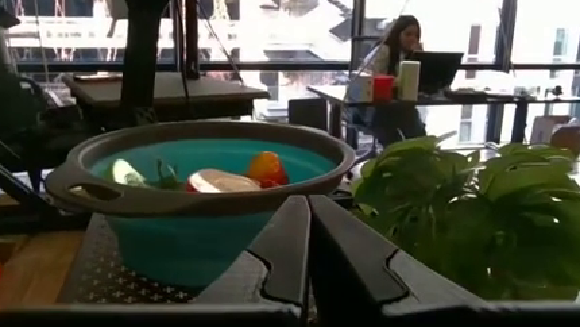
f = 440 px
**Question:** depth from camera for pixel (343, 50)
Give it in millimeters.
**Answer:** 3794

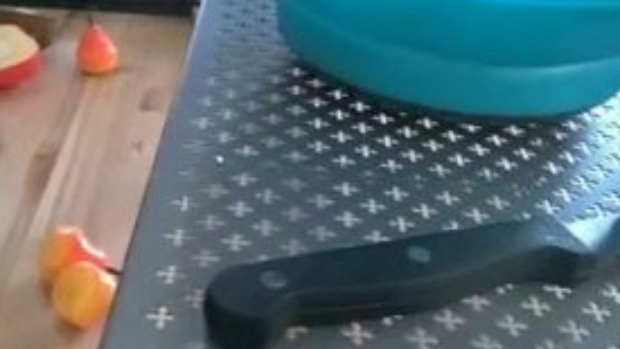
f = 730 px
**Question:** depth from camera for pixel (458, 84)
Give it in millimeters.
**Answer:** 253

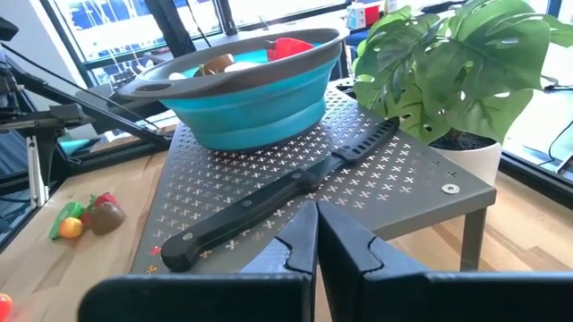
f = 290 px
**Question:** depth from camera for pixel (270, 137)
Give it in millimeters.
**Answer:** 252

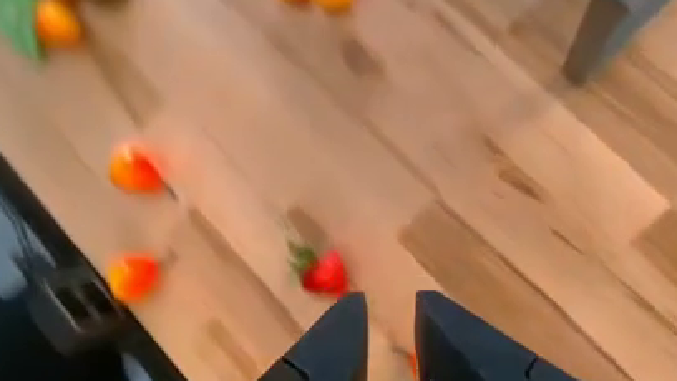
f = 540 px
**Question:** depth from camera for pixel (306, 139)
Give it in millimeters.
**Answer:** 370

